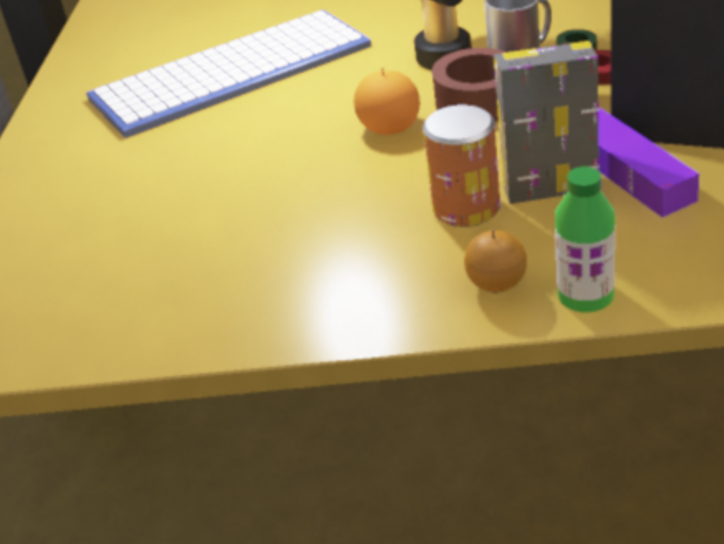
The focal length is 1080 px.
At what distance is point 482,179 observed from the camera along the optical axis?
3.621 ft

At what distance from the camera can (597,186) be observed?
0.937 m

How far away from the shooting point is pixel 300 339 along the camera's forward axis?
103.6cm

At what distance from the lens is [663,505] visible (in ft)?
6.412

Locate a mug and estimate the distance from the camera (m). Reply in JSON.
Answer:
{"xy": [516, 24], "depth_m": 1.321}

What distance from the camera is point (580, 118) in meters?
1.101

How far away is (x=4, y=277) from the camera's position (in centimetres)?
117.9

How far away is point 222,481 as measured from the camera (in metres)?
2.169

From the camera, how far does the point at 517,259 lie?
1017mm
